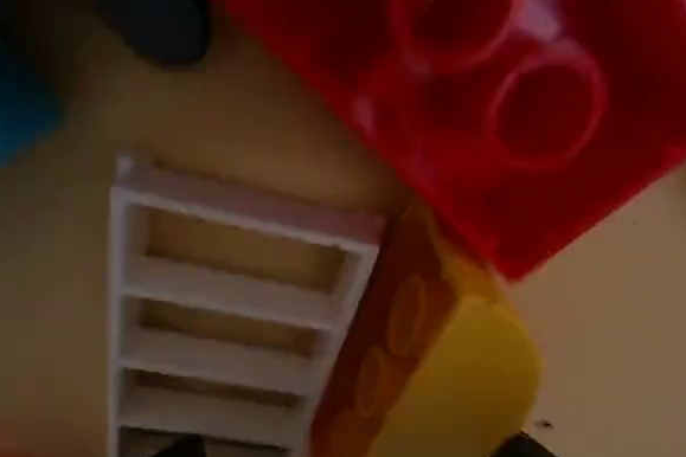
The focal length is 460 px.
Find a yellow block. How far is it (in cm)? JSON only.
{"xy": [428, 417], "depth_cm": 6.5}
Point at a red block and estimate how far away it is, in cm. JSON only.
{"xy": [493, 104], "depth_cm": 5.2}
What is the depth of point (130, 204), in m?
0.068
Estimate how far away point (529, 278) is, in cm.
9.2
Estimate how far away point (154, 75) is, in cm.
6.6
